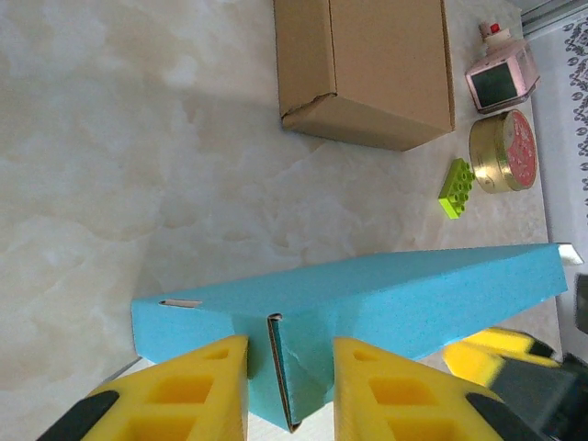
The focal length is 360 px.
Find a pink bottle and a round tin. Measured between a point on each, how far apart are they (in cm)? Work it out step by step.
Pink bottle: pixel (499, 79), depth ≈ 41.7 cm
Round tin: pixel (503, 152), depth ≈ 40.5 cm
Difference across the image ≈ 8.7 cm
Depth difference = 41.7 - 40.5 = 1.2 cm
Straight-line distance = √(difference across the image² + depth difference²) = √(8.7² + 1.2²) = 8.8 cm
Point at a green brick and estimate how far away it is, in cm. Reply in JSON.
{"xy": [457, 186], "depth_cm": 38.2}
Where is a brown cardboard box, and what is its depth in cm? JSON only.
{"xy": [367, 69], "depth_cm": 23.9}
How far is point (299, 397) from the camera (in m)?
0.09
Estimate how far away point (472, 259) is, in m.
0.17
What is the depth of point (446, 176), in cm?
39.3
